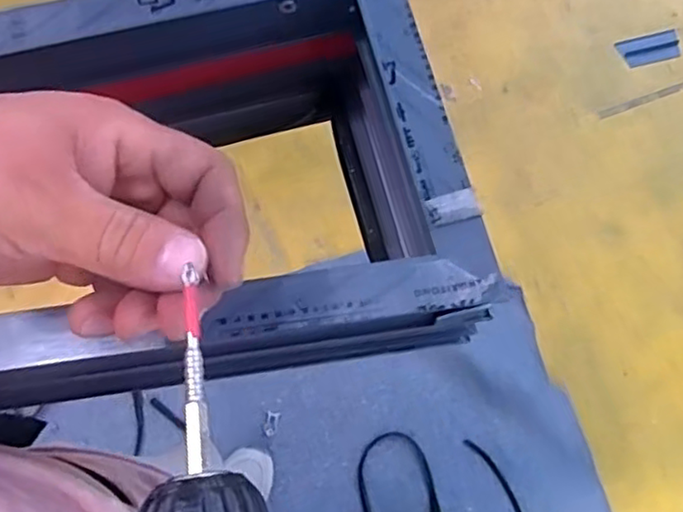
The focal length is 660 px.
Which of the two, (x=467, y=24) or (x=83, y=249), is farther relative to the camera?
(x=467, y=24)

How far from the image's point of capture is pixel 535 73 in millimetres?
1519

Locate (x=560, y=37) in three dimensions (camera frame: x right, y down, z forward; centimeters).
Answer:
(51.7, -51.6, 154.0)

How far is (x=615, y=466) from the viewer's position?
1250 mm

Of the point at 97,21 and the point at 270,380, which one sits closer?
the point at 97,21

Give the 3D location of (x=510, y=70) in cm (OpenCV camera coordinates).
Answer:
(39.3, -43.0, 151.6)

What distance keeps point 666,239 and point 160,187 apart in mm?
1389

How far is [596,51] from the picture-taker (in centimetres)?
152.8

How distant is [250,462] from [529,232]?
2.489 ft

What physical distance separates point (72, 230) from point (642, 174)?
1460mm

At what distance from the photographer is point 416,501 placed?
1.280m

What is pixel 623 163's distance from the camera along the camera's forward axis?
1468 millimetres

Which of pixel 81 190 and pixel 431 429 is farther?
pixel 431 429

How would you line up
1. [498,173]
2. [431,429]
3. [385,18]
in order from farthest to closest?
[498,173], [431,429], [385,18]

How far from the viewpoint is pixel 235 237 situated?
23.7 cm

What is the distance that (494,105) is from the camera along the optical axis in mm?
1499

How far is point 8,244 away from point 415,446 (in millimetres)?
1171

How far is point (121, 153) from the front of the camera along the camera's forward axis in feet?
0.775

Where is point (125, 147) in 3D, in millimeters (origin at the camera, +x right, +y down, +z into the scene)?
(-75, -38, 236)

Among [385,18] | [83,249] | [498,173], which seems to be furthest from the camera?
[498,173]

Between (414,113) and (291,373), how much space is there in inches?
41.99

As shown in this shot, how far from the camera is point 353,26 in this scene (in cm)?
38.8
